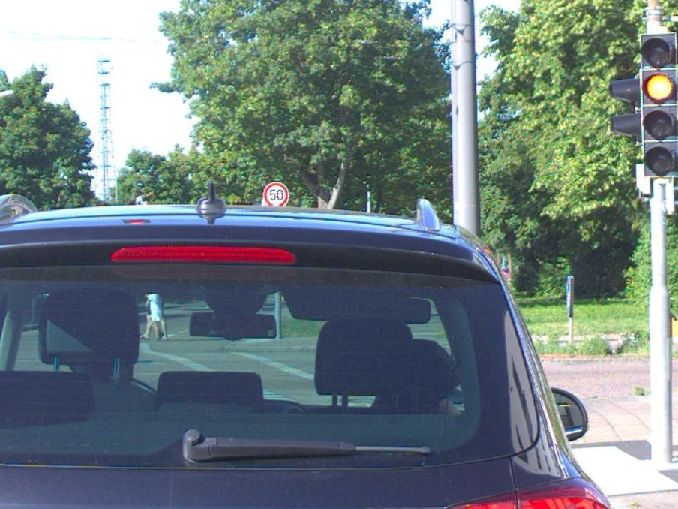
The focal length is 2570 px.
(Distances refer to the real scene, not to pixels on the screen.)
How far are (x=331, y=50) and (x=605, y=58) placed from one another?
17877mm

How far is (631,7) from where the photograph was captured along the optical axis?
160 ft

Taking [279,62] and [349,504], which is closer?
[349,504]

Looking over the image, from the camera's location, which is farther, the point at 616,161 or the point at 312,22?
the point at 312,22

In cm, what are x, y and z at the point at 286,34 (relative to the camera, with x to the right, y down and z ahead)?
(-135, -564, 6641)

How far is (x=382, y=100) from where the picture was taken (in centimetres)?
6698

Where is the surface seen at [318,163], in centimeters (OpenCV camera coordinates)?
(-56, -243, 6916)

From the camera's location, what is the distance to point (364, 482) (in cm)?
475

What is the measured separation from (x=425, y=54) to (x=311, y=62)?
295 cm

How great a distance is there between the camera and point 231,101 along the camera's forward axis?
68.1m

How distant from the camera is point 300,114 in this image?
2672 inches

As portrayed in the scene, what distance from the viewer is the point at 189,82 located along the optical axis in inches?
2760

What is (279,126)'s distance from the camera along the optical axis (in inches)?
2695

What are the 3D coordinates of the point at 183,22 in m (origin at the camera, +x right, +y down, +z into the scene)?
(-4.24, -6.29, 70.30)

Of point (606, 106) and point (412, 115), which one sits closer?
point (606, 106)

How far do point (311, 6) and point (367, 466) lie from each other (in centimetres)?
6271

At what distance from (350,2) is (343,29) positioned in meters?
2.43

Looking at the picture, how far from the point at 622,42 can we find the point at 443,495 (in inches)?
1857

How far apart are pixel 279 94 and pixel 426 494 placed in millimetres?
62894

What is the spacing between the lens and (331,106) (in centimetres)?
6777

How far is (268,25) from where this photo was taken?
219 ft

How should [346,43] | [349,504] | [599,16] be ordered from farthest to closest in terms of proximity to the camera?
[346,43] → [599,16] → [349,504]

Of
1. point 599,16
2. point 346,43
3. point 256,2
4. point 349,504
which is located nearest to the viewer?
point 349,504
